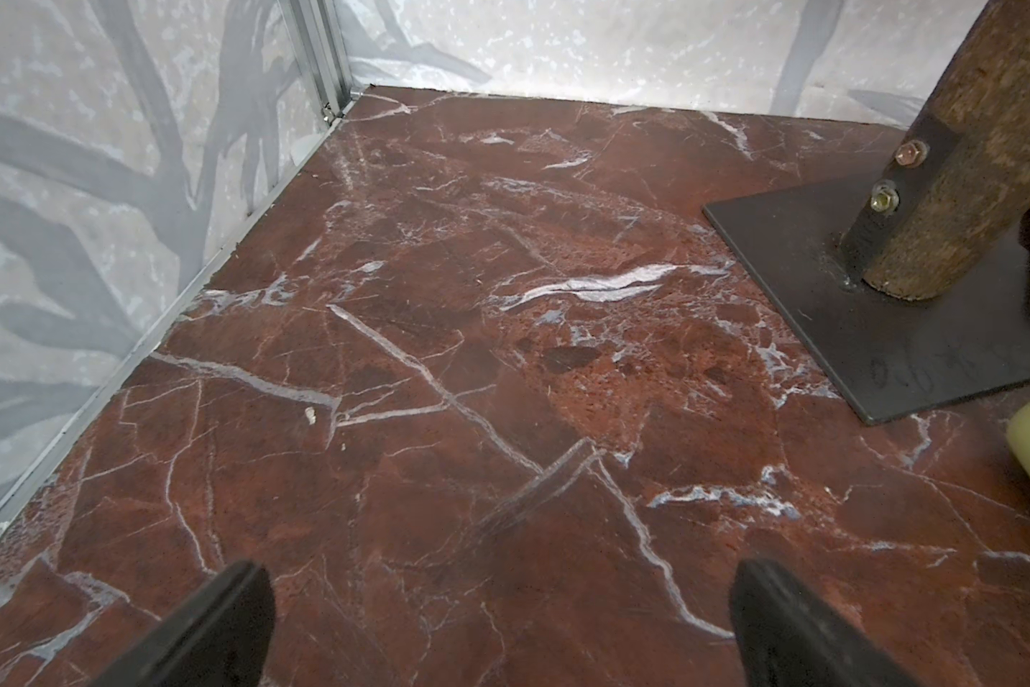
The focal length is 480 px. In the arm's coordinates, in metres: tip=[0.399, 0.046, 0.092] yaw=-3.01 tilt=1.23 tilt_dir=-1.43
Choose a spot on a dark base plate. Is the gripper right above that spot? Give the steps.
Dark base plate: at (908, 356)
Spot straight below the gripper: (509, 668)
Gap right in the image ≈ 0.184 m
Gap up in the image ≈ 0.108 m
Image right, in the arm's axes = (cos(yaw), sin(yaw)) = (cos(-3.01), sin(-3.01)) = (-0.991, -0.131)
Image up, in the arm's axes = (-sin(yaw), cos(yaw)) = (0.131, -0.991)
Move = gap right × image right + gap up × image up = 0.184 × (-0.991, -0.131) + 0.108 × (0.131, -0.991) = (-0.168, -0.131) m
Target = tip + move = (0.399, 0.046) + (-0.168, -0.131) = (0.231, -0.085) m
Length of the move = √((-0.168)² + (-0.131)²) = 0.213 m
Lined up (within 0.02 m)? 0.213 ≥ 0.02, so no
